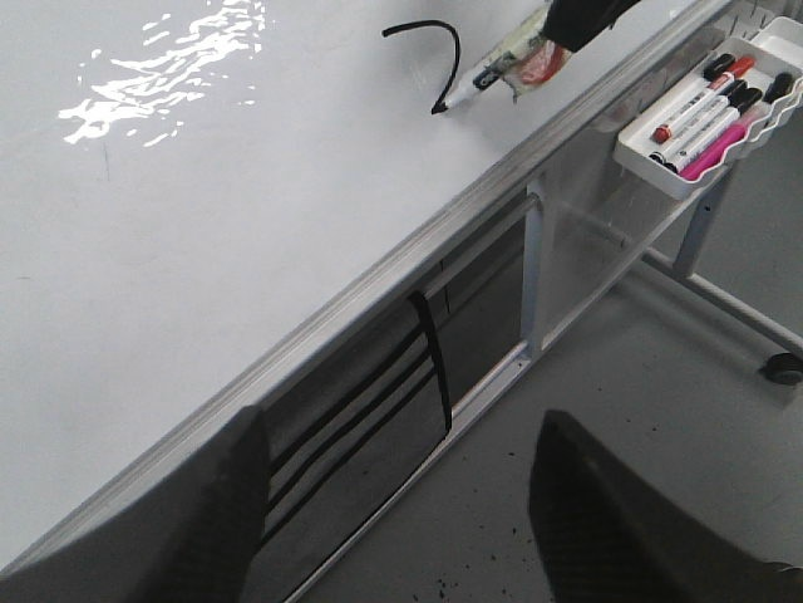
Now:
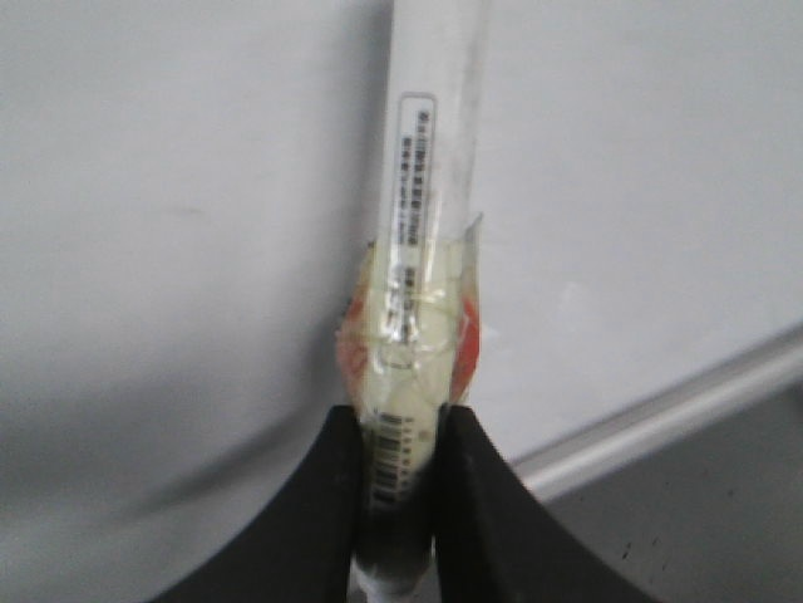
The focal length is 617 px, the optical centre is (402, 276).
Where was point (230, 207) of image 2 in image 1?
[38, 273]
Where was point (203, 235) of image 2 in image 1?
[30, 289]
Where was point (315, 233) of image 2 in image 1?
[85, 273]
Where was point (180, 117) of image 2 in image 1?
[1, 241]
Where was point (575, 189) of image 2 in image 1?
[215, 215]
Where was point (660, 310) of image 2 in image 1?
[305, 261]
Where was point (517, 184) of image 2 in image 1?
[181, 222]
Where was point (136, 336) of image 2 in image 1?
[14, 345]
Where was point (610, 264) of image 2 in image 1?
[258, 245]
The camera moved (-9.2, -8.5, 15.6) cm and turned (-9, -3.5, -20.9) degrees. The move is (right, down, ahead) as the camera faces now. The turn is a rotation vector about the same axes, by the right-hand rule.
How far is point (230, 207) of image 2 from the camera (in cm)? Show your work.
Match in image 1: (38, 273)
Lens distortion: small
Corrected for the turn = (38, 273) rotated by (9, 3.5, 20.9) degrees = (119, 56)
Disparity in y = 56 - 207 = -151 px
Pixels from centre = 56 - 276 = -220 px
Depth = (focal length * move down - pixels from centre * move ahead) / disparity = (617 * (-8.5) - (-220) * 15.6) / (-151) = (-5244.5 - (-3432)) / (-151) = -1812.5 / (-151) = 12.0 cm
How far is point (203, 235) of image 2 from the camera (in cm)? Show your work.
Match in image 1: (30, 289)
Lens distortion: small
Corrected for the turn = (30, 289) rotated by (9, 3.5, 20.9) degrees = (107, 68)
Disparity in y = 68 - 235 = -167 px
Pixels from centre = 68 - 276 = -208 px
Depth = (focal length * move down - pixels from centre * move ahead) / disparity = (617 * (-8.5) - (-208) * 15.6) / (-167) = (-5244.5 - (-3244.8)) / (-167) = -1999.7 / (-167) = 12.0 cm
